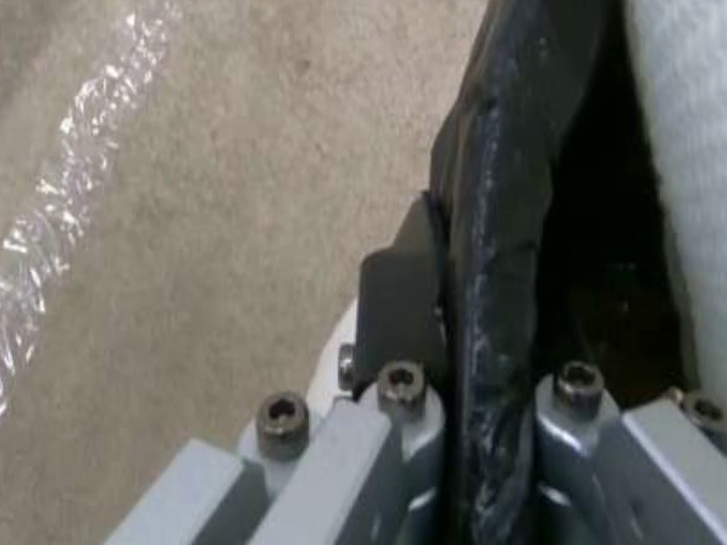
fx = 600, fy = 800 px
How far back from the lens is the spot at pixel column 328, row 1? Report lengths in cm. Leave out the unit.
64.8
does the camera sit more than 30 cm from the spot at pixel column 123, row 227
yes
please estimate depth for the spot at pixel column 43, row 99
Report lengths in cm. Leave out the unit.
50.9
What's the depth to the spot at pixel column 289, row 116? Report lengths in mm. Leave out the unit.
591
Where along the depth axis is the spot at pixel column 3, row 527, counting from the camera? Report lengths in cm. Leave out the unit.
41.9
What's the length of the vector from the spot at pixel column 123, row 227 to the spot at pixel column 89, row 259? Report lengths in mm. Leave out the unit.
33
